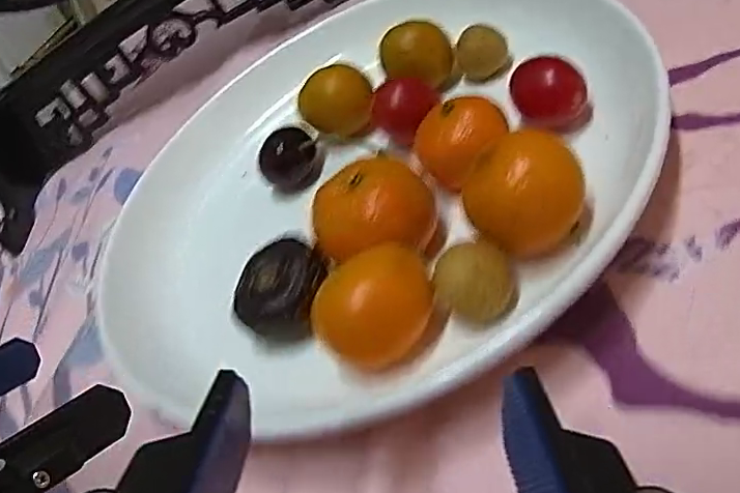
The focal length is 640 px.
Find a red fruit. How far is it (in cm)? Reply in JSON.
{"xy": [546, 87], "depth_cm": 22.9}
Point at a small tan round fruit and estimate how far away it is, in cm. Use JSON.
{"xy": [472, 273], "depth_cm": 18.6}
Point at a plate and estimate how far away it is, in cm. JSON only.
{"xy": [178, 245], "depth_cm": 30.3}
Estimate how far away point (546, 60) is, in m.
0.232
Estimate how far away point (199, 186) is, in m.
0.328
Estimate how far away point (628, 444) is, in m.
0.158
